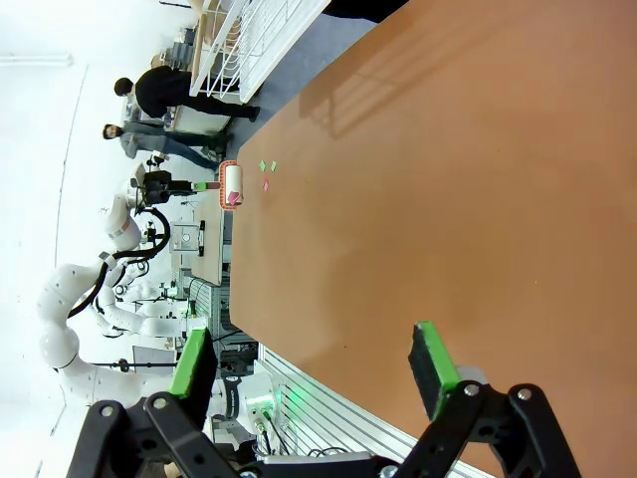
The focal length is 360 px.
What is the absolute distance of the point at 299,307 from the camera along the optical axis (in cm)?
75.8

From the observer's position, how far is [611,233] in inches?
8.69

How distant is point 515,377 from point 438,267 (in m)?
0.16

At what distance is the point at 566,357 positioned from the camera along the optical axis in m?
0.25

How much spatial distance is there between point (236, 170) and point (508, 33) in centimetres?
79.0

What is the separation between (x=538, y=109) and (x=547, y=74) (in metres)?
0.04

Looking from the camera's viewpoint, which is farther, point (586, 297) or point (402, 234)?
point (402, 234)

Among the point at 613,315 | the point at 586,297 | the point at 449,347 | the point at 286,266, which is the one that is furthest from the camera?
the point at 286,266

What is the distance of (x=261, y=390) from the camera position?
0.95 meters

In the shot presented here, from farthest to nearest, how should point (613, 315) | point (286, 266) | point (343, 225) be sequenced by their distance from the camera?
1. point (286, 266)
2. point (343, 225)
3. point (613, 315)

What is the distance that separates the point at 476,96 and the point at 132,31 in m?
3.80

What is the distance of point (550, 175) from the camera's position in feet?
0.91

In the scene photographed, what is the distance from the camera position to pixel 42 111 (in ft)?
8.59

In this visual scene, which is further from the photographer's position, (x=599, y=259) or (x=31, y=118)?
(x=31, y=118)

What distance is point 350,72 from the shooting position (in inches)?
24.93

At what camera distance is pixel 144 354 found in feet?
7.22

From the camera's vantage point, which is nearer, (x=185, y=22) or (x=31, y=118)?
(x=31, y=118)

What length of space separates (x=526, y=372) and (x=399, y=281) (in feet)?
0.71

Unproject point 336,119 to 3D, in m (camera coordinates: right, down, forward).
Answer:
(0.034, -0.246, 0.668)

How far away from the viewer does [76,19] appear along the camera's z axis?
2.50m

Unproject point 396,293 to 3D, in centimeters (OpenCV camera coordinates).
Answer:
(10.4, 6.3, 47.3)

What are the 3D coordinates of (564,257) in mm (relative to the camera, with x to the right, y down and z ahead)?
(213, 10, 262)

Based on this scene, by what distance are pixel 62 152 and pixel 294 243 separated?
10.449 ft
